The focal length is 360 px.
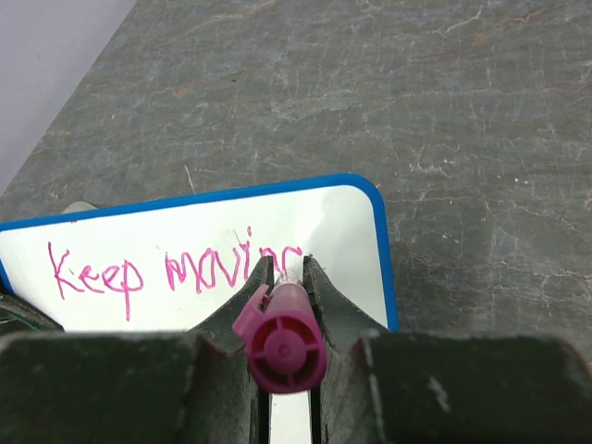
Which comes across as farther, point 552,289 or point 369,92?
point 369,92

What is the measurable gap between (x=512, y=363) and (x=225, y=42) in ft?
1.917

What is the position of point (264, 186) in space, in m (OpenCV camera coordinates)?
(-0.017, -0.020, 0.204)

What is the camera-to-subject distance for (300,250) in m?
0.210

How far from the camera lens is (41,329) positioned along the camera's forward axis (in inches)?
11.05

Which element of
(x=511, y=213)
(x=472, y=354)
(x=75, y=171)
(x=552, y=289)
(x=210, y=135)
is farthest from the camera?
(x=75, y=171)

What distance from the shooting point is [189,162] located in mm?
460

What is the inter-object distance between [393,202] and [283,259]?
0.163 metres

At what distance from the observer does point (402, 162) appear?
0.351 m

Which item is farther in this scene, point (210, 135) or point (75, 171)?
point (75, 171)

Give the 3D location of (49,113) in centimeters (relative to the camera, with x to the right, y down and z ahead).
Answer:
(-46.7, -20.8, 68.1)

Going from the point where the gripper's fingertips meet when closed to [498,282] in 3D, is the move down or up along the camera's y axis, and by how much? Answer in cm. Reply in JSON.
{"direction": "down", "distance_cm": 2.9}

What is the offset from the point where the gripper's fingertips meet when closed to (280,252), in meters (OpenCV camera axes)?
(-0.006, 0.000, 0.065)

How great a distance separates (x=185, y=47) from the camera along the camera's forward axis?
564 mm

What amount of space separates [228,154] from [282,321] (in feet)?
1.270

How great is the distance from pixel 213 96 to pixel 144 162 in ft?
0.426

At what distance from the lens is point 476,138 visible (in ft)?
1.091

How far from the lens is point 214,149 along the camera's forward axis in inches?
17.82

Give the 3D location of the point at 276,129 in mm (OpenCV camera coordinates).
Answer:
(-22, -111, 428)

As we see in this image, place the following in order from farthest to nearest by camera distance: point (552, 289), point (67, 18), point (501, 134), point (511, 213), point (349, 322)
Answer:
point (67, 18) > point (501, 134) > point (511, 213) > point (552, 289) > point (349, 322)

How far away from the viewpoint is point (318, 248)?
207 millimetres

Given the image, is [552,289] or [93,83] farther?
[93,83]

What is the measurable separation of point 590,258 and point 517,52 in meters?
0.213

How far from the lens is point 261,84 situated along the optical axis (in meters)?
0.466

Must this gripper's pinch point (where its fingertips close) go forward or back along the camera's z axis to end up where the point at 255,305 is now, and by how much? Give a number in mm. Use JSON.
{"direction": "back", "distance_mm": 54}

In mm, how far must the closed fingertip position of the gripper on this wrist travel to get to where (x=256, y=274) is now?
26

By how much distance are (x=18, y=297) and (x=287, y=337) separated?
0.313 m
